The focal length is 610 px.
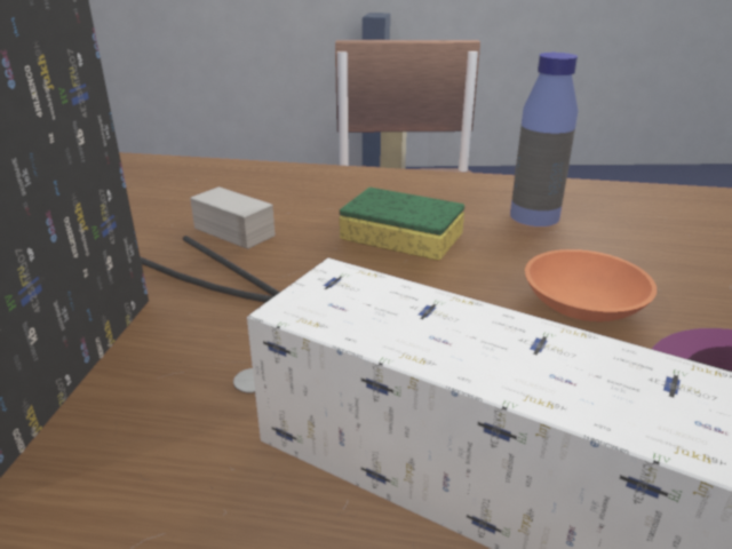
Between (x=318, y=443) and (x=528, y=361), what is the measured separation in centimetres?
10.8

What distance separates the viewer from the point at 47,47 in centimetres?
30.6

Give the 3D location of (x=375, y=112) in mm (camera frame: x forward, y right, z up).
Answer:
(1854, 29, 490)

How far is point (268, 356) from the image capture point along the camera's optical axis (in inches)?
11.09

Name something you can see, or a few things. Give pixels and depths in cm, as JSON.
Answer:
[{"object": "block", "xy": [233, 217], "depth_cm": 50.0}, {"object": "bowl", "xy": [589, 285], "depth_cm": 44.7}, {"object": "sponge", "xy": [402, 222], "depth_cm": 48.6}, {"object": "bottle", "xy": [546, 142], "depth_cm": 51.0}]

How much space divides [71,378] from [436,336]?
0.21 metres

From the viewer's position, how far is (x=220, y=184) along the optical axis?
636 millimetres

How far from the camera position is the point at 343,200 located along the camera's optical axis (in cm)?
59.9

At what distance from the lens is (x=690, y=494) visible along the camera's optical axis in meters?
0.20

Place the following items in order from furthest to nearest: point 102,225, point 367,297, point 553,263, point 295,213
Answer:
point 295,213 → point 553,263 → point 102,225 → point 367,297

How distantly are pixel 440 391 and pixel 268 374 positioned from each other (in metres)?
0.09

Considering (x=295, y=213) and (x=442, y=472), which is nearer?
(x=442, y=472)

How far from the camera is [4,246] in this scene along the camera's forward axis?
285 millimetres

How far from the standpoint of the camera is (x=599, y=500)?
0.22 m

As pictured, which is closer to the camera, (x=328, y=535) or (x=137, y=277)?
(x=328, y=535)

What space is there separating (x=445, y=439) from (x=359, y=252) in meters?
0.27

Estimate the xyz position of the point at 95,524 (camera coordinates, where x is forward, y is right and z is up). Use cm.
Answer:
(27.1, -12.0, -11.1)

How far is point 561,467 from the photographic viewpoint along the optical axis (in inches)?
8.74
